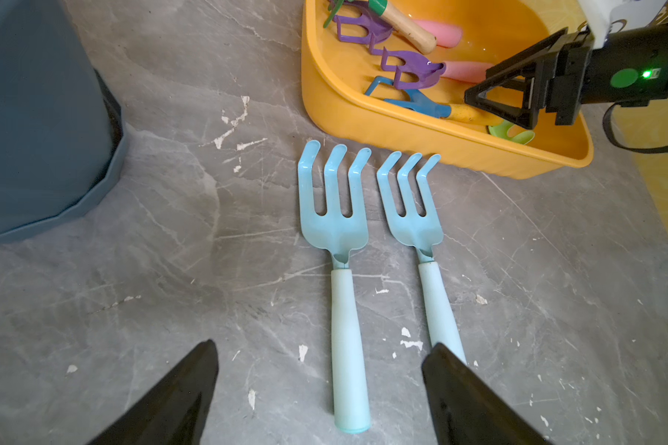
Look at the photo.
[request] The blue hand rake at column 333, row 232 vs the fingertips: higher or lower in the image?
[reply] higher
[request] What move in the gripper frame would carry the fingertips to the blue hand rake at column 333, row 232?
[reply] right 1.4 cm, down 2.3 cm, forward 12.6 cm
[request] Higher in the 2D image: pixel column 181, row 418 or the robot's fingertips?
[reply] the robot's fingertips
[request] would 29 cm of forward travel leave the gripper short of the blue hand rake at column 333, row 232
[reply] no
